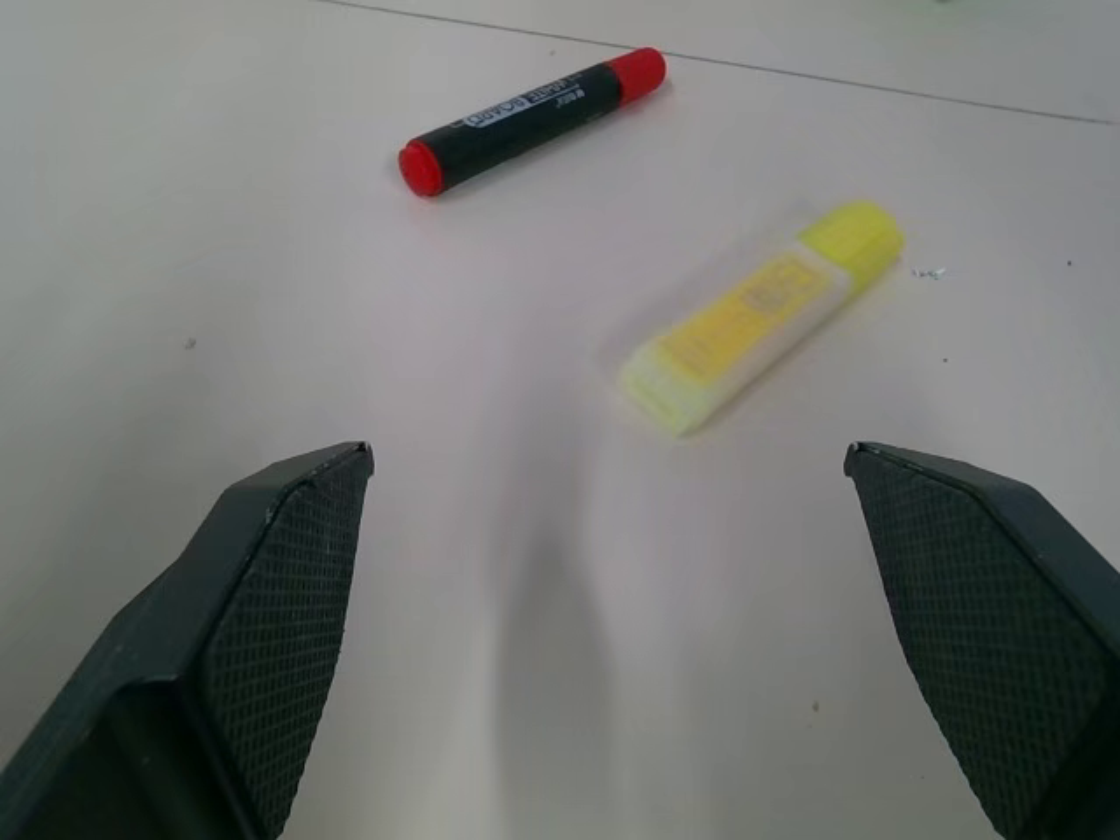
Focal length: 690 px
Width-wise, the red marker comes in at 1.7 cm.
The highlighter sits 18.9 cm from the camera.
